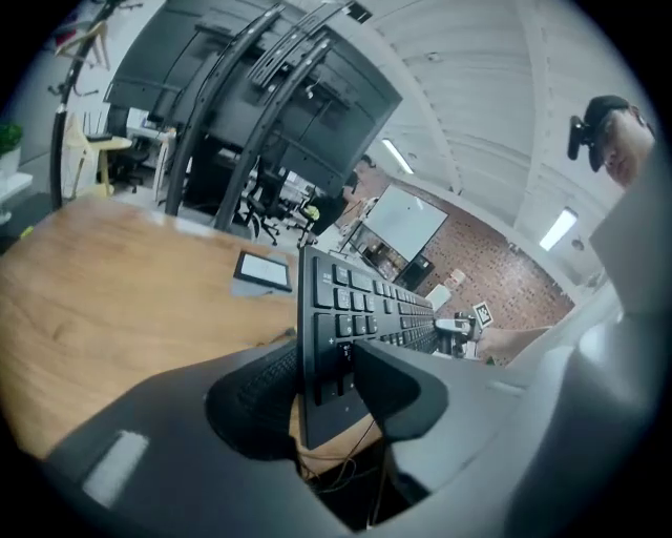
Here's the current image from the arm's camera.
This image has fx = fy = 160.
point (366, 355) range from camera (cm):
8
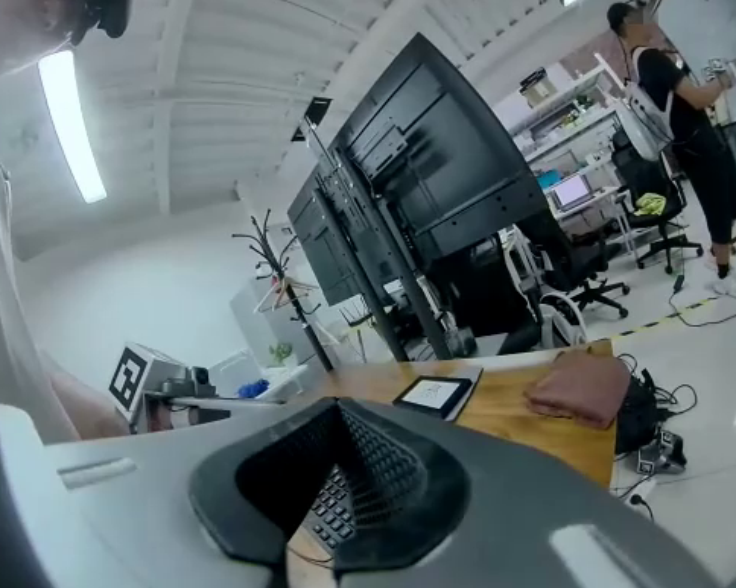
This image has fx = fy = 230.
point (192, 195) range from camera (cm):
205
